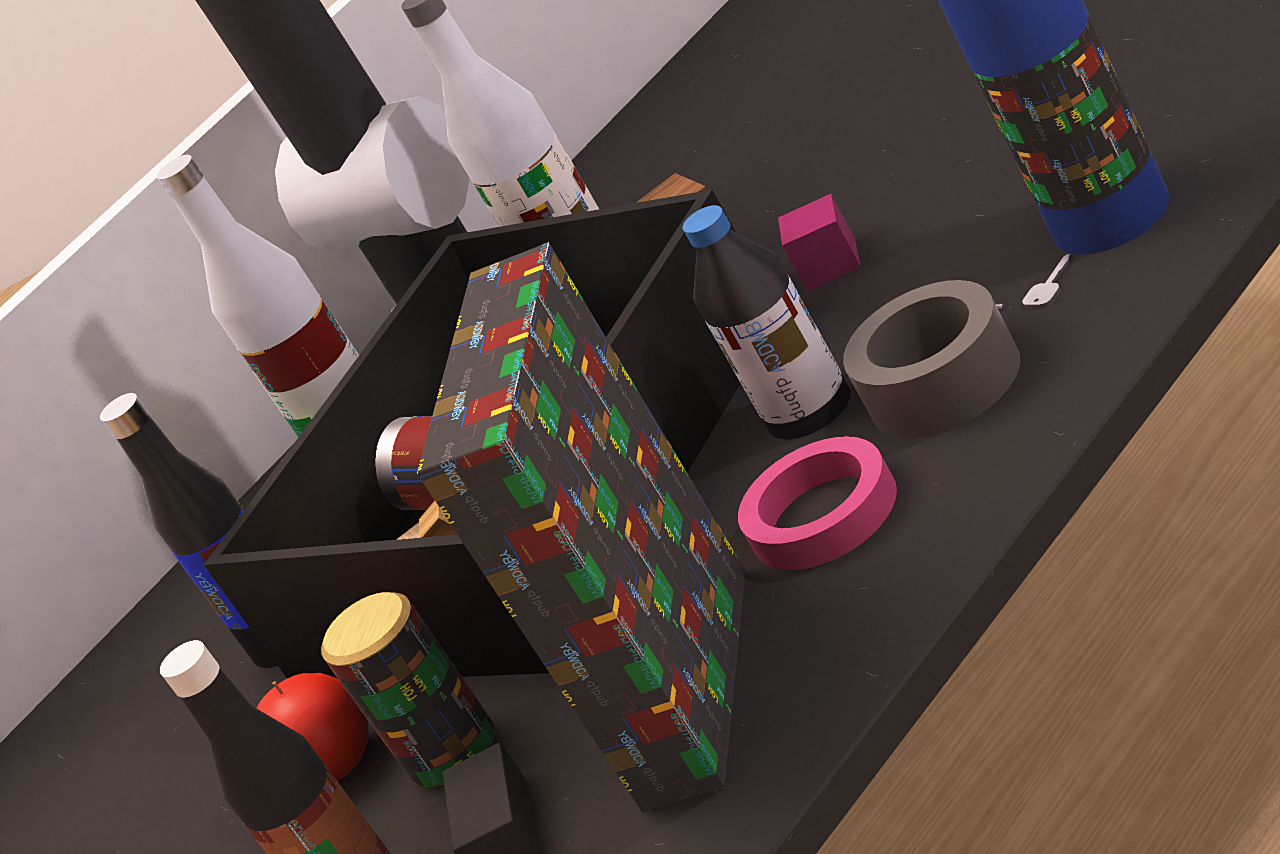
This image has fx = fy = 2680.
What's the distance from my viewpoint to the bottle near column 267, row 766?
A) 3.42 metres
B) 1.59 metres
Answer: B
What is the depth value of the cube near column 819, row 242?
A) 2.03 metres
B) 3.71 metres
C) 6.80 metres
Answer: A
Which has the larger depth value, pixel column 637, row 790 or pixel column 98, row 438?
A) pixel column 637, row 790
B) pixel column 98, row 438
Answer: B
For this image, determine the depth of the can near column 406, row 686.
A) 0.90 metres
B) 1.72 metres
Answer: B
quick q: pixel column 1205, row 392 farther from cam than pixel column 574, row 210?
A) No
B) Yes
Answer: B
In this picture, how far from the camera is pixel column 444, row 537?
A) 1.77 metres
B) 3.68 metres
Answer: A
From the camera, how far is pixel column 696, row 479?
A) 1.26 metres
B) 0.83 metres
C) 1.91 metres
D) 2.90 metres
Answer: C
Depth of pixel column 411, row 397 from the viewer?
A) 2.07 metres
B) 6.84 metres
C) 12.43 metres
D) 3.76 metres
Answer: A
